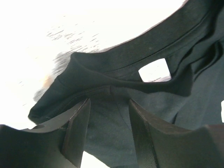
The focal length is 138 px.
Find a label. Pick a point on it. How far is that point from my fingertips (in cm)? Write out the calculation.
Where the fingertips would meet: pixel (108, 101), depth ~ 14.9 cm
Label: pixel (154, 70), depth ~ 14.9 cm
Forward = object depth - fingertip depth = 14.9 - 14.9 = 0.0 cm
Right of the fingertips ~ 5.1 cm
Down from the fingertips ~ -3.4 cm
Distance = sqrt(forward**2 + right**2 + down**2) = sqrt(0.0**2 + 5.1**2 + (-3.4)**2) = 6.1 cm
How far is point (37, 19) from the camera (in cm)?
11.1
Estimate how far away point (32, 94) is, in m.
0.137
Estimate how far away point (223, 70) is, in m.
0.158
